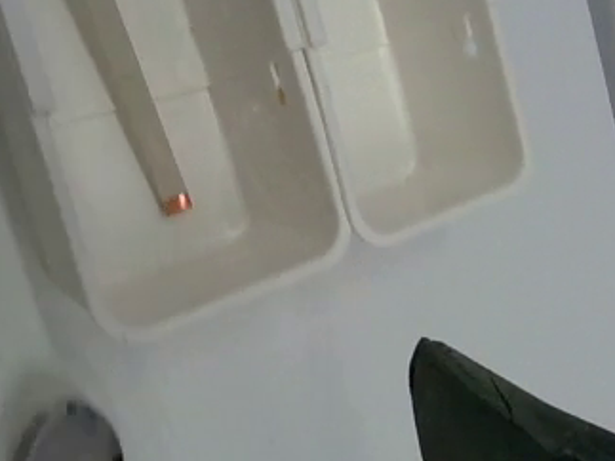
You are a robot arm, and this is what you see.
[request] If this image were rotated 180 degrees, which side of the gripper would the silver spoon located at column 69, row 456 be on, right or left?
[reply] Right.
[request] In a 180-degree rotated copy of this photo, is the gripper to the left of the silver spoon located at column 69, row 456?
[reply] Yes.
